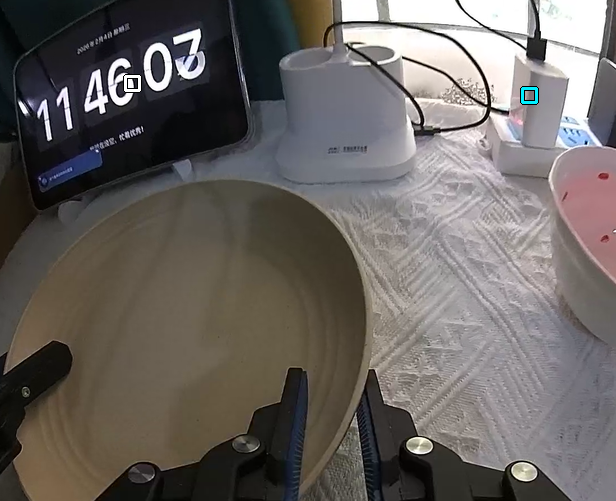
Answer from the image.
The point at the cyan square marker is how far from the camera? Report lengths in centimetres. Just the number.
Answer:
17.1
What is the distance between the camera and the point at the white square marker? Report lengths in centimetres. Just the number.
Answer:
24.7
